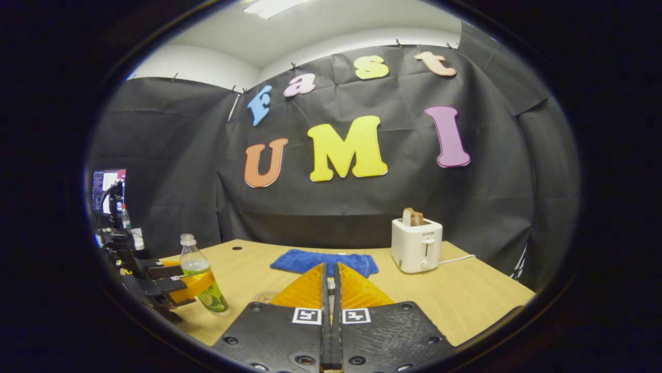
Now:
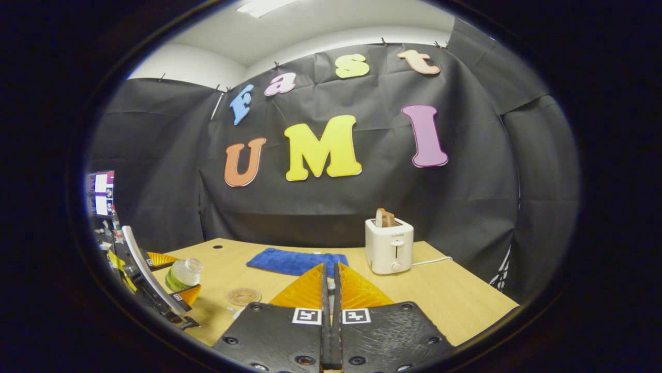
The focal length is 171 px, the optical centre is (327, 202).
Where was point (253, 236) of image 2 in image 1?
[275, 237]
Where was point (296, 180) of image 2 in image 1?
[321, 180]
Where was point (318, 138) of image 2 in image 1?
[343, 138]
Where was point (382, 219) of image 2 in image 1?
[411, 219]
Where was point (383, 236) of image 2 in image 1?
[414, 234]
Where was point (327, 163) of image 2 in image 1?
[352, 164]
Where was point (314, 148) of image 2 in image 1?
[339, 148]
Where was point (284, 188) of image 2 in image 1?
[308, 188]
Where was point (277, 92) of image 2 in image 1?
[297, 93]
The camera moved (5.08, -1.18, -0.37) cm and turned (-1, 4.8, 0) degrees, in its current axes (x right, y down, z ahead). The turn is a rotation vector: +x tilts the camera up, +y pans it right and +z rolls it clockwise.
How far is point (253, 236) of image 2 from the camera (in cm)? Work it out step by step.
Match in image 1: (275, 237)
Lens distortion: too large to triangulate
Depth by eye ≈ 89.0 cm
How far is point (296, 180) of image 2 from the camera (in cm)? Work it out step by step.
Match in image 1: (321, 180)
Lens distortion: small
Corrected for the turn = (321, 180) rotated by (1, -4.8, 0) degrees = (307, 177)
Parallax in x = 307 - 296 = 11 px
Pixels from centre = 307 - 327 = -20 px
Depth = (focal length * move right - pixels from centre * move ahead) / parallax = (171 * 5.08 - (-20) * (-0.37)) / 11 = (868.68 - 7.4) / 11 = 861.28 / 11 = 78.3 cm
